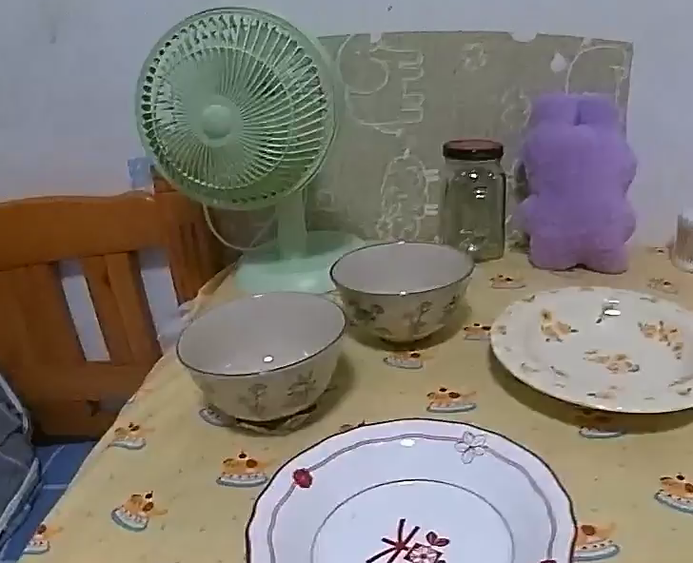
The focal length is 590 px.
For this image, determine the depth of the surface at (x=462, y=1). A rough figure will do. Write numbers in words.
Sixty-seven centimetres
Quick one: depth of the surface at (x=575, y=395)? A rough figure will do. Write numbers in words.
Thirty-eight centimetres
How far does the surface at (x=551, y=123) lie from the point of view of this shot? A rough figure will do. Write numbers in words.
Sixty-seven centimetres
Of the surface at (x=52, y=186) and the surface at (x=568, y=25), which one is farther from the camera?
The surface at (x=52, y=186)
How far is the surface at (x=186, y=227) from me, looking through this camera? A rough figure will do. Write numbers in words.
Eighty-one centimetres
distance camera the surface at (x=7, y=282)
A rough figure will do. Write numbers in words.
Ninety-one centimetres
